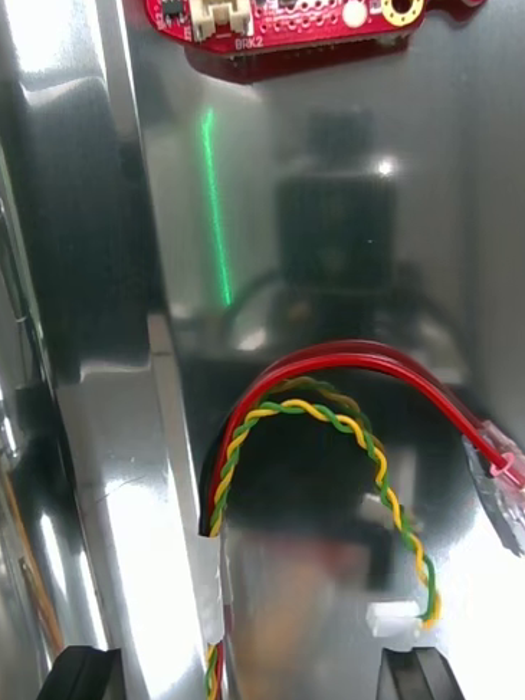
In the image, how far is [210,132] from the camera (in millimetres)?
100

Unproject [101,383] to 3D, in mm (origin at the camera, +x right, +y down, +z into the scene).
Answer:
(-32, 7, 114)

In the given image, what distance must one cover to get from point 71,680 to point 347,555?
2.25 inches

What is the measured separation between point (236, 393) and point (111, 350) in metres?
0.03

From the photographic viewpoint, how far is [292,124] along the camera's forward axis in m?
0.10

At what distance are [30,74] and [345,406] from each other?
0.269 feet

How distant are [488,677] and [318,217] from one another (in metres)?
0.10

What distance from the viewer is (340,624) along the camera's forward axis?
120 mm

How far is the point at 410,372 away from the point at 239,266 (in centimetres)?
3.6

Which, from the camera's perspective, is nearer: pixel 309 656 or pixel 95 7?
pixel 95 7

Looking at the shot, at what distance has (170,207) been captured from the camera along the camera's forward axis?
104 mm

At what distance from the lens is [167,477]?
0.383ft

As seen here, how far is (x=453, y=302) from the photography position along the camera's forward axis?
10.1 centimetres

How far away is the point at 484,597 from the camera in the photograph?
0.11 metres

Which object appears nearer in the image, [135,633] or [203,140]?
[203,140]

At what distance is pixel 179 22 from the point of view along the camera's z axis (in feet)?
0.28

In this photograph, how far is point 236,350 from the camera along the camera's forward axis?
10.9cm

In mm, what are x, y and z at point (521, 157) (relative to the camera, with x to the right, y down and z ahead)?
(42, -31, 95)

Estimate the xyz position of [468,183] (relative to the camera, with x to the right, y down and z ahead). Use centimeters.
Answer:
(3.4, -2.8, 9.6)

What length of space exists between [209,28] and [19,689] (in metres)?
0.13

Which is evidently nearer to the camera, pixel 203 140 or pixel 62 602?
pixel 203 140
